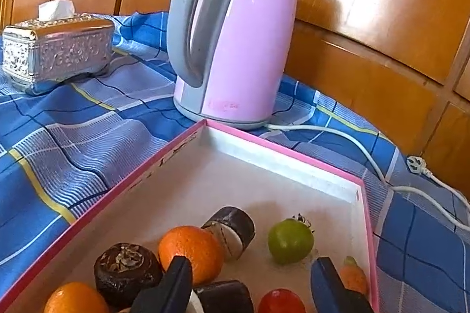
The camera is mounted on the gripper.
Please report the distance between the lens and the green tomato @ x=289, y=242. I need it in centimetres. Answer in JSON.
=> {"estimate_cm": 21.1}
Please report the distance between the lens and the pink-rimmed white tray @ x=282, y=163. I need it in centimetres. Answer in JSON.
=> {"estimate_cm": 32.1}
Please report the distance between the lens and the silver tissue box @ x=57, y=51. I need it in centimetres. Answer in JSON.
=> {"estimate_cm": 34.2}
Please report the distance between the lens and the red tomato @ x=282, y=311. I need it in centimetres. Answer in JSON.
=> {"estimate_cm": 16.1}
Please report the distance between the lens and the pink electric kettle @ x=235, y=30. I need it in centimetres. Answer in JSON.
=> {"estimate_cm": 31.6}
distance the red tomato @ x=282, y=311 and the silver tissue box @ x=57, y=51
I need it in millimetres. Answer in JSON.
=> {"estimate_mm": 434}
